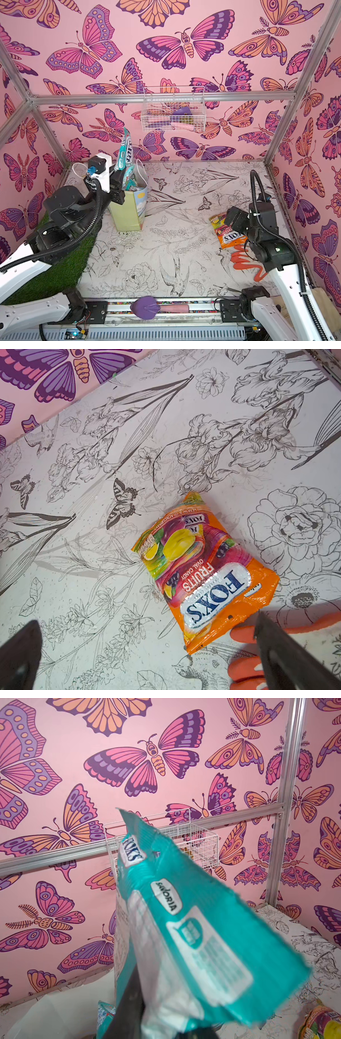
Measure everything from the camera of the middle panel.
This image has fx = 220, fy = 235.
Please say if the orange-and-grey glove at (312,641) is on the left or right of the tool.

right

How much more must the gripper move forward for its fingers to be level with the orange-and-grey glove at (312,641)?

0.075 metres

